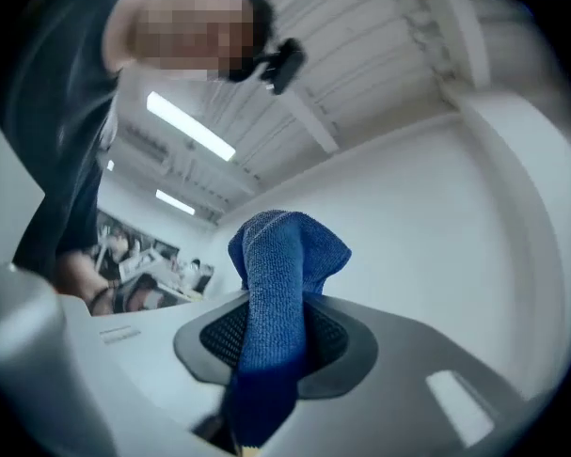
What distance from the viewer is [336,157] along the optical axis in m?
1.277

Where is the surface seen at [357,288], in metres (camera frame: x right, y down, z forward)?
(0.485, 0.402, 0.863)

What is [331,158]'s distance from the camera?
1.324m

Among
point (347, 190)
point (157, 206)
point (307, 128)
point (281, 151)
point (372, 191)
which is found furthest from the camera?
point (157, 206)

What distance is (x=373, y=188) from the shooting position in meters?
0.943

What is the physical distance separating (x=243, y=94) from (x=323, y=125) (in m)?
0.949

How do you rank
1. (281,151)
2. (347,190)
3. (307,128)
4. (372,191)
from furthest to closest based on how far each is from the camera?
1. (281,151)
2. (307,128)
3. (347,190)
4. (372,191)

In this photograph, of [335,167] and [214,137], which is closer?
[335,167]

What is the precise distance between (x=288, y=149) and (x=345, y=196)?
1227 mm

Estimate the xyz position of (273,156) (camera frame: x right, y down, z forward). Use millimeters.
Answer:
(-182, -1099, 2016)

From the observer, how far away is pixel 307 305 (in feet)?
0.283

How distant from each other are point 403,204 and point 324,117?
1334 millimetres

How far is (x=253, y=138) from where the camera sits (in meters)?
1.745

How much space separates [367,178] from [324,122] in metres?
0.904

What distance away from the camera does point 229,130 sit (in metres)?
1.622

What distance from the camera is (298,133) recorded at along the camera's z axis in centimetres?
159.1

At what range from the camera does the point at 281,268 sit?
88 millimetres

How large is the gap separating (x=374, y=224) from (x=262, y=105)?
165.4 centimetres

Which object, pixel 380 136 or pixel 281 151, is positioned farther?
pixel 281 151

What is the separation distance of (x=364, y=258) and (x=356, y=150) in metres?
0.937

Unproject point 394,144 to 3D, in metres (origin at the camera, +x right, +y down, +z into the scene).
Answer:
(0.866, -0.654, 0.862)

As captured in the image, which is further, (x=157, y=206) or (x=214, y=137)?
(x=157, y=206)

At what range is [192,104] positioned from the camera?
1217 mm
